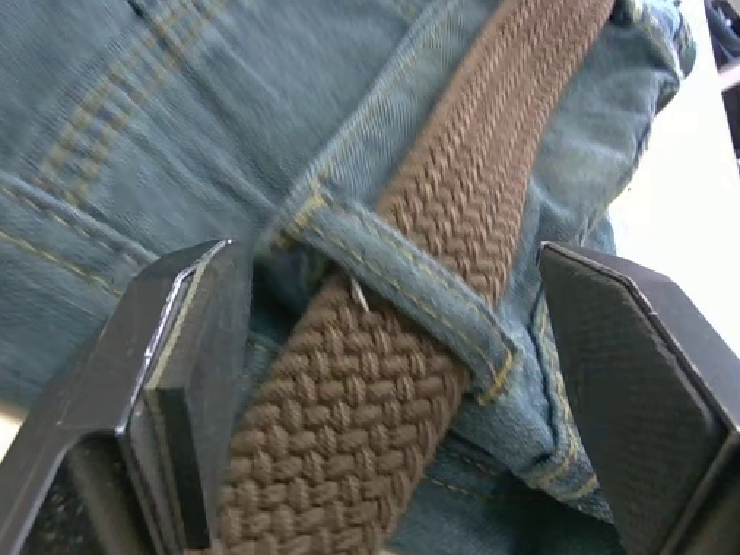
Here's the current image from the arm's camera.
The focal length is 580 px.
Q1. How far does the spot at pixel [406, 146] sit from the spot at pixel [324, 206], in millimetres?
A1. approximately 33 mm

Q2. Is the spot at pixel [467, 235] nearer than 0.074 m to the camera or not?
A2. nope

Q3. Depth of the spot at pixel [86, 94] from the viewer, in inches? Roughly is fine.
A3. approximately 4 in

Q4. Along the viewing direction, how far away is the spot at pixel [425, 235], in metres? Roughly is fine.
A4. approximately 0.11 m

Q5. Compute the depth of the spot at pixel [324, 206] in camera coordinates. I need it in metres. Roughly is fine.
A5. approximately 0.10 m

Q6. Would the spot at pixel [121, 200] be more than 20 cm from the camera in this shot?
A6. nope

